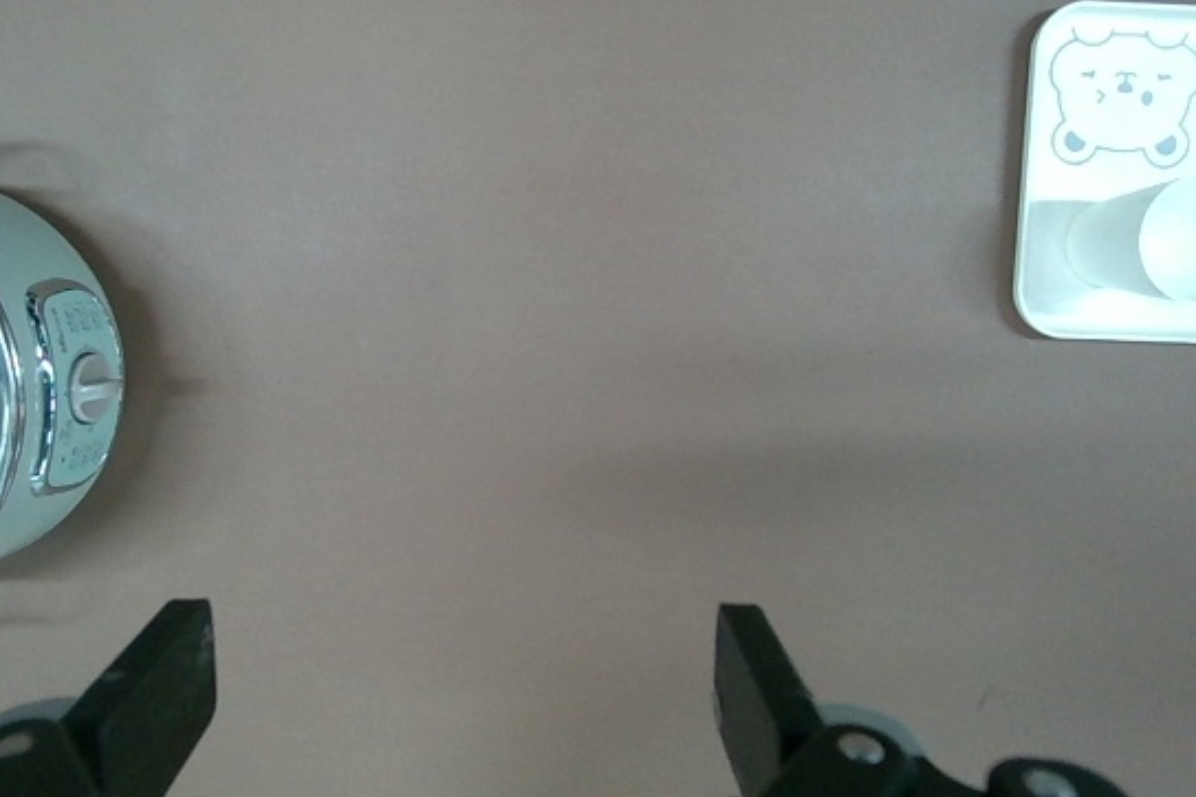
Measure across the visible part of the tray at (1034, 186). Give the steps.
True size ≈ 22.3 cm
Opposite edges: (1113, 3), (1113, 340)
Apparent size = 340 − 3 = 337 px
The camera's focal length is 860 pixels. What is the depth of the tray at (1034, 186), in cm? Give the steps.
Depth = focal length × true size / apparent size = 860 × 22.3 / 337 = 56.9 cm
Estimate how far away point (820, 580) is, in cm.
58.4
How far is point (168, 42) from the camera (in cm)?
55.7
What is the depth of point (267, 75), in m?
0.560
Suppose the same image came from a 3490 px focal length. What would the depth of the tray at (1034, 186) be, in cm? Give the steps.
Depth = focal length × true size / apparent size = 3490 × 22.3 / 337 = 230.9 cm
